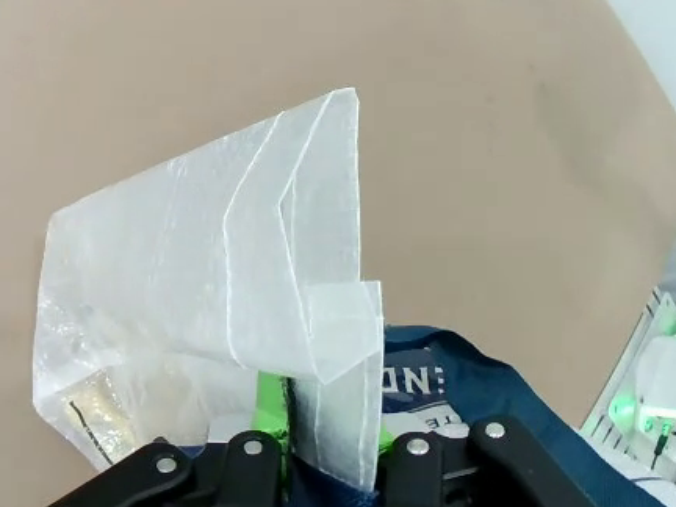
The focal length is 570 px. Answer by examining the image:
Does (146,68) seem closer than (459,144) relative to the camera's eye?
Yes

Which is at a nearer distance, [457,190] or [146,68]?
[146,68]

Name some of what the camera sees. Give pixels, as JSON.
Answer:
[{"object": "navy strap", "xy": [437, 402]}]

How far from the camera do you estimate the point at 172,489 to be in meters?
0.097

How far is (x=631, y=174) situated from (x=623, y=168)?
1.5 centimetres

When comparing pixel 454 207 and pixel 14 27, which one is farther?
pixel 454 207

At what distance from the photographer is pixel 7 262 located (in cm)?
31.3

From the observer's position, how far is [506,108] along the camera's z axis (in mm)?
507

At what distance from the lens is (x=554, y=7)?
567mm

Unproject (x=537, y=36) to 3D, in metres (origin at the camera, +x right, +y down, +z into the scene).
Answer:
(0.213, -0.224, 0.543)

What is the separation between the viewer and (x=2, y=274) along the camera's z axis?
0.310 metres

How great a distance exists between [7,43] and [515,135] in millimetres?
435

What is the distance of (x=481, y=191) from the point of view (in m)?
0.479

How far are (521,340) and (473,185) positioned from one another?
142mm

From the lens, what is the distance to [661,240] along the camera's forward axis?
1.945ft

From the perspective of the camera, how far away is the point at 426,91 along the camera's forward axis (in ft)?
1.536

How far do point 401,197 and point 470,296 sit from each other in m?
0.101

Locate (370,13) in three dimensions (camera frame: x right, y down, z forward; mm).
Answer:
(29, -204, 454)
